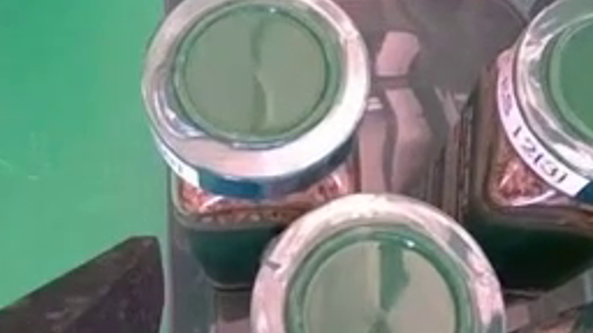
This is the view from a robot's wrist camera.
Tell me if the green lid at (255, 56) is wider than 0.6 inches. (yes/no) Yes.
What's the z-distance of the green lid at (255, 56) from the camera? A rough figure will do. Close to 15 centimetres.
